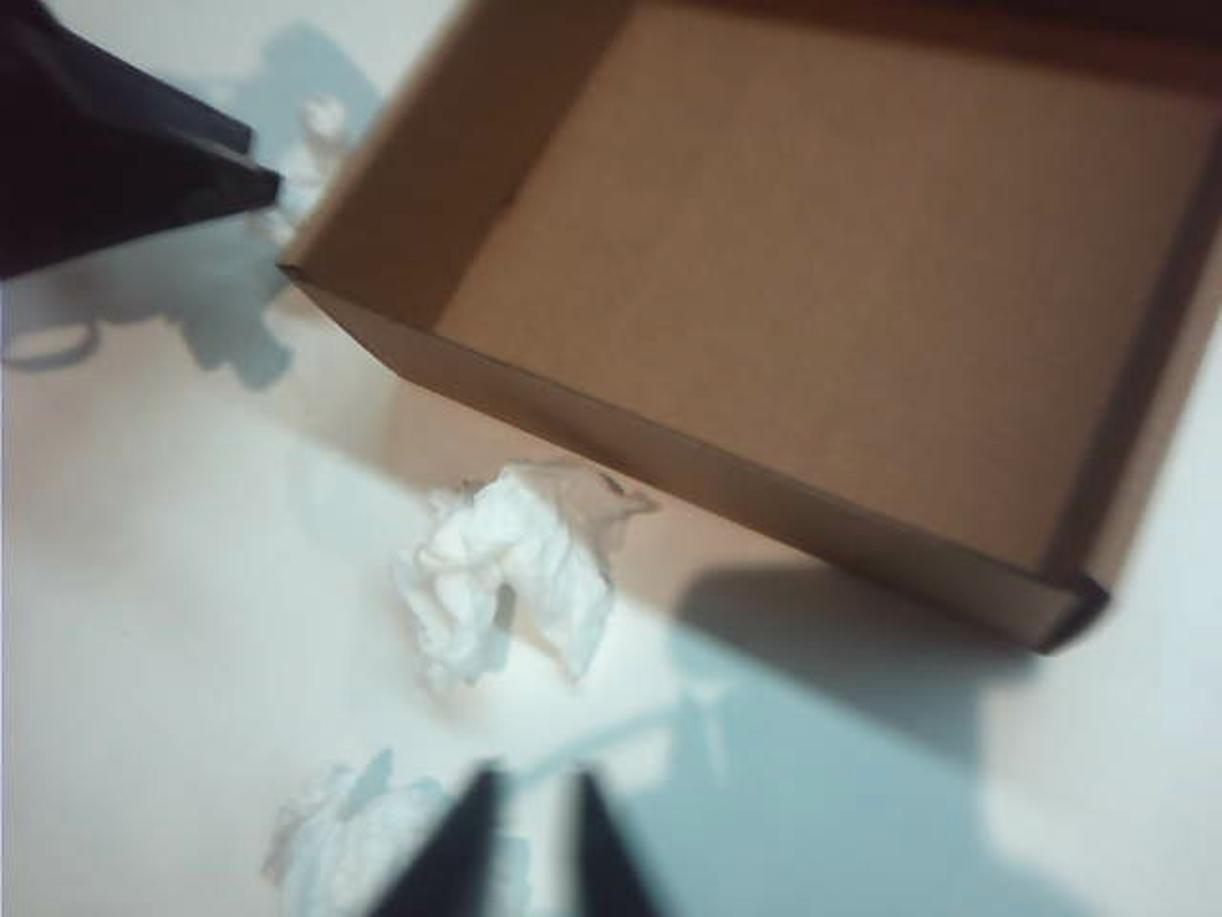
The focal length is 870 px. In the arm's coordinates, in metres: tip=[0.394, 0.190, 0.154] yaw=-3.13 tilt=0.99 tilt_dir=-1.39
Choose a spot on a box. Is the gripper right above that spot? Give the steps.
Box: at (846, 272)
Spot straight below the gripper: (714, 823)
Offset right in the image ~ 0.042 m
Offset up in the image ~ 0.145 m
Image right, in the arm's axes = (cos(yaw), sin(yaw)) = (cos(-3.13), sin(-3.13)) = (-1.000, -0.012)
Image up, in the arm's axes = (-sin(yaw), cos(yaw)) = (0.012, -1.000)
Move = offset right * image right + offset up * image up = 0.042 * (-1.000, -0.012) + 0.145 * (0.012, -1.000) = (-0.040, -0.146) m
Target = tip + move = (0.394, 0.190) + (-0.040, -0.146) = (0.354, 0.044) m
Distance to move = sqrt((-0.040)**2 + (-0.146)**2) = 0.151 m
Lined up (within 0.02 m)? 0.151 >= 0.02, so no
